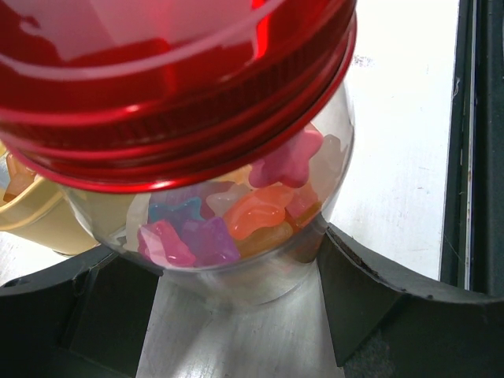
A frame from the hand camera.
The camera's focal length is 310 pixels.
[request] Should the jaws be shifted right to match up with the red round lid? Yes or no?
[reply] no
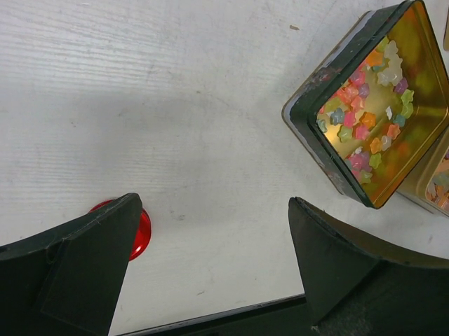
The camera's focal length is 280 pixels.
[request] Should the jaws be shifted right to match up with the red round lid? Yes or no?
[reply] no
